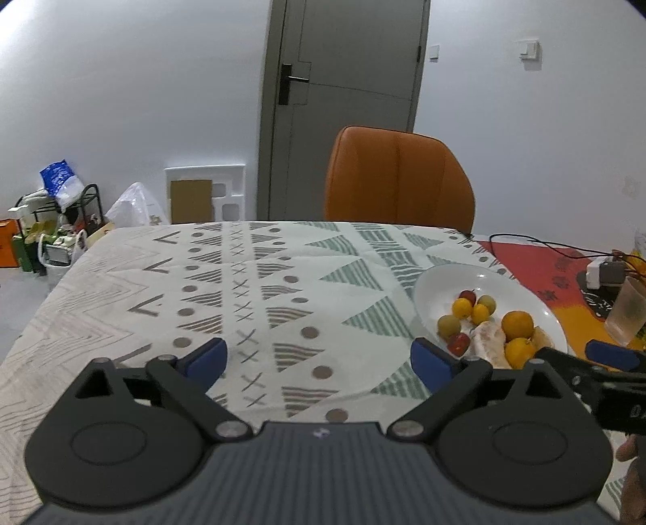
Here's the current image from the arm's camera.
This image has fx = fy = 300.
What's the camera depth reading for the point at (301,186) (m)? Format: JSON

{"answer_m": 1.70}

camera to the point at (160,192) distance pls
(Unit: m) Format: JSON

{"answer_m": 1.52}

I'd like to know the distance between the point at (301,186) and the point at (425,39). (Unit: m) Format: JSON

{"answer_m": 1.21}

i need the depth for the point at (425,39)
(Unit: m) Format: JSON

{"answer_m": 1.31}

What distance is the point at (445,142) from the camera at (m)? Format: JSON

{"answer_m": 1.34}

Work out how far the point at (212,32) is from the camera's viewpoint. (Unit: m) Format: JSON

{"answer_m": 1.12}

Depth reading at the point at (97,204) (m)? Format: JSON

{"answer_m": 1.42}

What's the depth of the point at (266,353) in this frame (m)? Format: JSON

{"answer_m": 0.27}

